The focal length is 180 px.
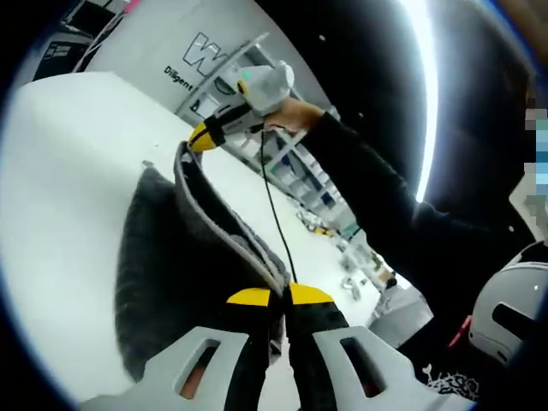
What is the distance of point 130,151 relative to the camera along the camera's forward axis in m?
0.268

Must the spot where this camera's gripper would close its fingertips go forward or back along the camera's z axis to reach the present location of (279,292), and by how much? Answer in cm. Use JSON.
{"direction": "back", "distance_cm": 2.8}

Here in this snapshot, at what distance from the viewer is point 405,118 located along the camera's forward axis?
2.093 meters

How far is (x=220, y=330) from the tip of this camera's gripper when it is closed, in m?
0.069

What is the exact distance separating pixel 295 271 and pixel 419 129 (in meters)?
3.030

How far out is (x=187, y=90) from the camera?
6.304ft

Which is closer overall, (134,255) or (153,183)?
(134,255)

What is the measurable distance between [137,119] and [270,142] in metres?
2.924

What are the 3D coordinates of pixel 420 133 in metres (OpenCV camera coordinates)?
(2.309, -1.148, 2.052)

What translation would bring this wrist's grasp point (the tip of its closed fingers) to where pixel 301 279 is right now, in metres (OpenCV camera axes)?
(0.069, 0.148, 0.326)

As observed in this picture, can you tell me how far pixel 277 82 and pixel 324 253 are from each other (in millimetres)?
880

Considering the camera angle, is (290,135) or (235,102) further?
(290,135)

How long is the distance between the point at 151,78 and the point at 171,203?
2554mm

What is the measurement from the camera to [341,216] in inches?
200.84

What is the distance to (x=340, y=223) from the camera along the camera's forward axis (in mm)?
5081

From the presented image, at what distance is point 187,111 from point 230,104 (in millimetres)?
2006

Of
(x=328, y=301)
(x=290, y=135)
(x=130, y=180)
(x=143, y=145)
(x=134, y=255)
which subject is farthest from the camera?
(x=290, y=135)

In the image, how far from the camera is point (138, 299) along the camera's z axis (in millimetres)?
112

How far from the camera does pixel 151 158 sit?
0.320 metres

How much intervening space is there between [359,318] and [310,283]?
289 millimetres

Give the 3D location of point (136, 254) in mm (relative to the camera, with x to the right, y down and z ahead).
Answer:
(-152, 54, 147)

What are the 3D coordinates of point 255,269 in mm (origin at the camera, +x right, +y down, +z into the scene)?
(-13, 38, 103)

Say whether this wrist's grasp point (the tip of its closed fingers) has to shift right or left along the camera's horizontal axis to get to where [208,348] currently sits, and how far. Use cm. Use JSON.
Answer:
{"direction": "left", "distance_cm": 2.4}

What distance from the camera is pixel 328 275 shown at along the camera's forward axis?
2.183ft

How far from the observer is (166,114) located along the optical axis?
68.5 centimetres

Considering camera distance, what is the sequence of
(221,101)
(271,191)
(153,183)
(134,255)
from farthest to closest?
(221,101), (271,191), (153,183), (134,255)

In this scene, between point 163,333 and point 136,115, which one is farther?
point 136,115
